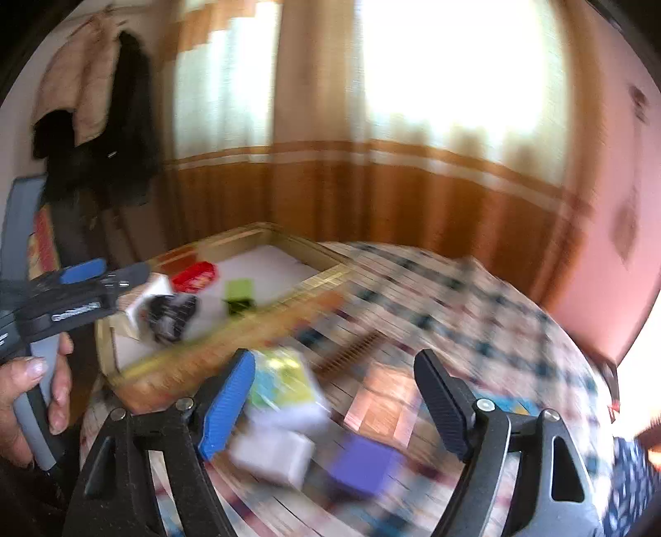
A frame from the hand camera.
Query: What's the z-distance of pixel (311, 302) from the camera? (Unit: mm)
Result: 266 millimeters
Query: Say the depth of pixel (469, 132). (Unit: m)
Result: 0.501 meters
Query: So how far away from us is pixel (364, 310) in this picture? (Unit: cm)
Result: 30.6 centimeters
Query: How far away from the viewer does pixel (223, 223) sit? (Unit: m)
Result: 1.124 meters
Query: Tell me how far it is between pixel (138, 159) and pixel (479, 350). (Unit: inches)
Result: 54.7 inches
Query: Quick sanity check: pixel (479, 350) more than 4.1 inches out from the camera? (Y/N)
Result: Y
